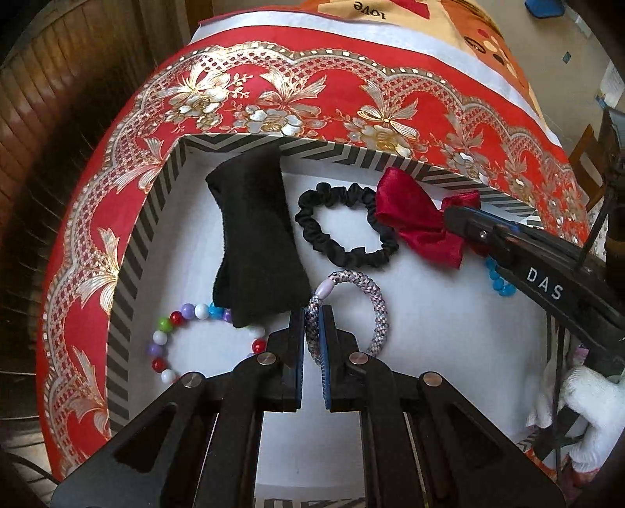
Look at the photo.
[request] Check whether the distance from the camera to point (398, 110) exceeds 300 mm. Write 1 for yes and 0 for no.
[reply] 0
[request] Check whether the distance from the camera to point (475, 95) exceeds 400 mm. Write 1 for yes and 0 for no.
[reply] 0
[request] Check whether the distance from the camera to point (470, 83) exceeds 150 mm. Write 1 for yes and 0 for no.
[reply] 1
[request] Check whether the distance from the camera to point (270, 396) exceeds 40 mm. Write 1 for yes and 0 for no.
[reply] 1
[request] Check whether the distance from the camera to point (488, 352) exceeds 100 mm. Write 1 for yes and 0 for no.
[reply] 1
[request] Check whether the distance from the camera to point (220, 127) exceeds 80 mm. Write 1 for yes and 0 for no.
[reply] 1
